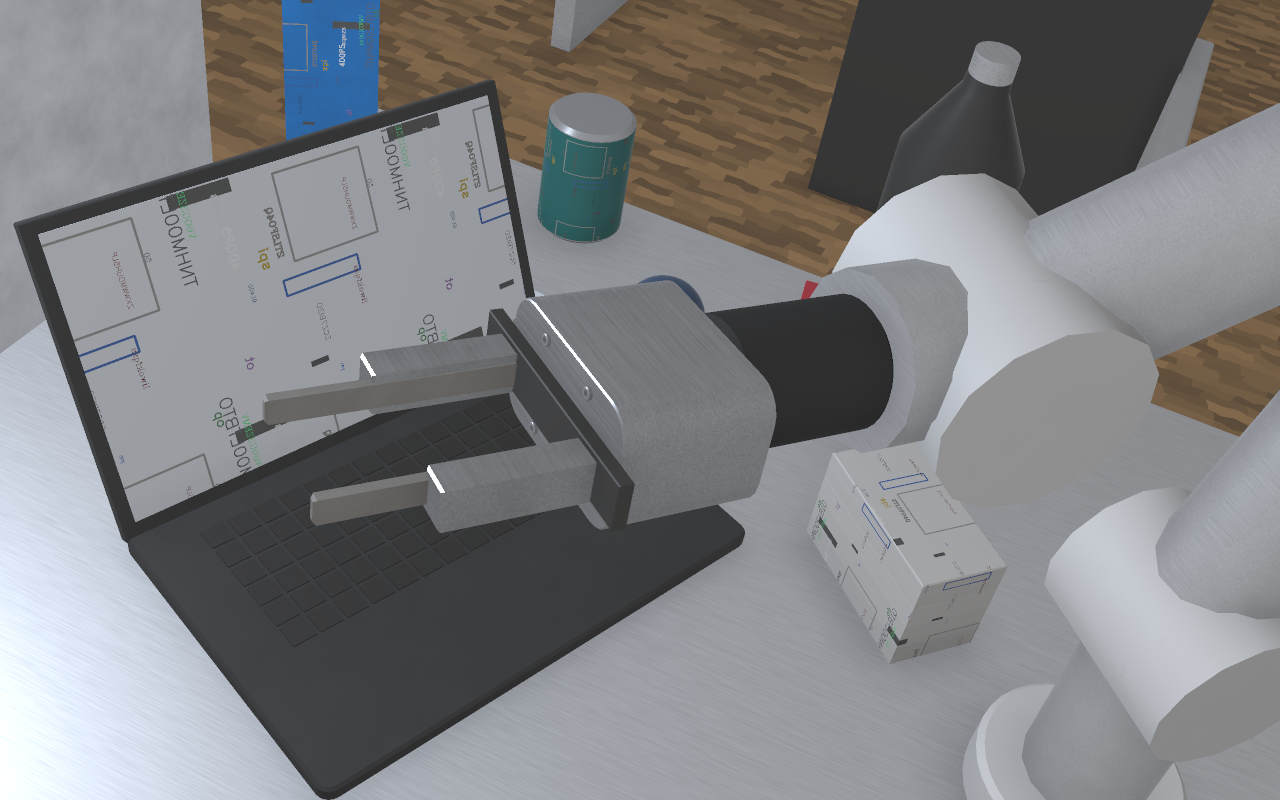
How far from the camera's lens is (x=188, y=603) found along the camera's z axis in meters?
0.84

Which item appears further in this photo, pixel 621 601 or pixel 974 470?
pixel 621 601

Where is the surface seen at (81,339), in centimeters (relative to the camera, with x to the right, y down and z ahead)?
(-33.4, -3.6, 82.2)

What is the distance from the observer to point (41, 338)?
101.1 cm

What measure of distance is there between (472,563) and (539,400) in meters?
0.42

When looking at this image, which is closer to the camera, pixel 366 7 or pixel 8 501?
pixel 8 501

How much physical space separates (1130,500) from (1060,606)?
2.79 inches

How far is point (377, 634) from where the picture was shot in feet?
2.77

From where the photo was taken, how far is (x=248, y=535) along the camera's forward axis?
885 mm

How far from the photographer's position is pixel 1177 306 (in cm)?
53.9

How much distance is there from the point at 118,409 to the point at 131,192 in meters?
0.13

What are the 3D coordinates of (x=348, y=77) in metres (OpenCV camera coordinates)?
(-0.238, -0.263, 1.119)

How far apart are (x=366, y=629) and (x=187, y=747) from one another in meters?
0.12

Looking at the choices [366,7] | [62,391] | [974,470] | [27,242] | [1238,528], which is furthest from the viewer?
[366,7]

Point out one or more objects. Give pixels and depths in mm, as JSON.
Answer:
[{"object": "can", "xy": [585, 167], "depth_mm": 1138}, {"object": "box", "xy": [904, 551], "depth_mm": 869}]

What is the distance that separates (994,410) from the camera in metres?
0.53

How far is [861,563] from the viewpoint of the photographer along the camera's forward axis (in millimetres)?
915

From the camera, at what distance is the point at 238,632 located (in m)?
0.83
